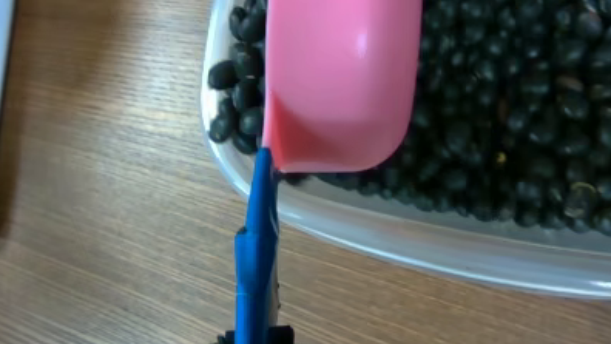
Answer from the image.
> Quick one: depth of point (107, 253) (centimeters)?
Approximately 26.1 cm
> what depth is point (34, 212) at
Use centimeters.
Approximately 27.9 cm
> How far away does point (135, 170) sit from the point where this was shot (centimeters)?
Approximately 25.7 cm
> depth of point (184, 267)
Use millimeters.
Approximately 246 mm
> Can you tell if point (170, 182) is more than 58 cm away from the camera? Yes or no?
No
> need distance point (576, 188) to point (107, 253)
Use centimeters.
Approximately 21.9 cm
